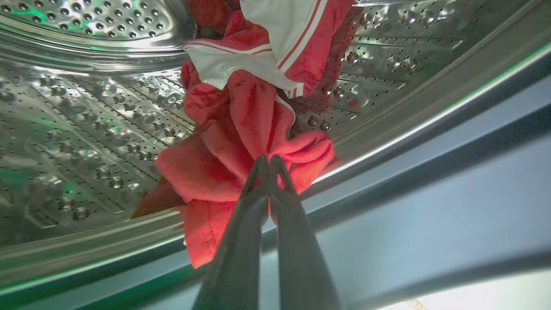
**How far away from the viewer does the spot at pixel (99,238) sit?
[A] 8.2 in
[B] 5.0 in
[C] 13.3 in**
B

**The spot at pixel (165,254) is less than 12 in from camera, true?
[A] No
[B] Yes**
B

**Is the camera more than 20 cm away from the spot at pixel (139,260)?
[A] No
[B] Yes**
A

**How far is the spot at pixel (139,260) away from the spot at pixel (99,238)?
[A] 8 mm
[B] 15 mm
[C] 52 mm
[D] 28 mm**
D

